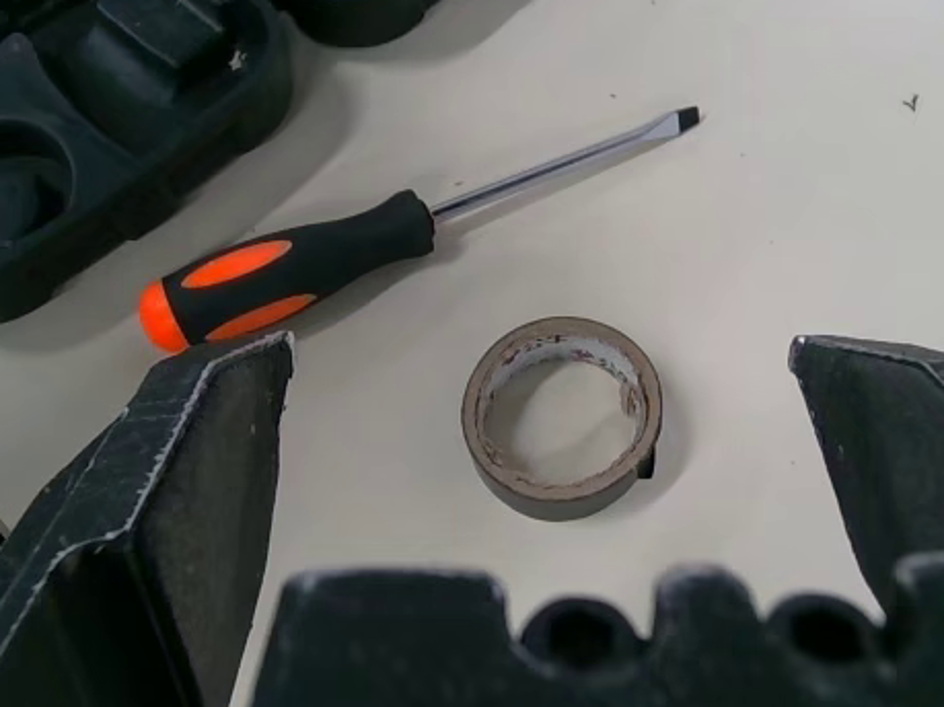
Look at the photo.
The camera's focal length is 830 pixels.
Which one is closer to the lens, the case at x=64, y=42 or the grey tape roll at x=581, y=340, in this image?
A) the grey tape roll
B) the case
A
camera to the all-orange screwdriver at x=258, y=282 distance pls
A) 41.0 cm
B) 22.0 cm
B
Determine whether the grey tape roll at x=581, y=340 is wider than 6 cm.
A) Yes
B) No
B
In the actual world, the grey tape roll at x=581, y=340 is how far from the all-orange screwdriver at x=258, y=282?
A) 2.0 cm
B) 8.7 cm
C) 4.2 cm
B
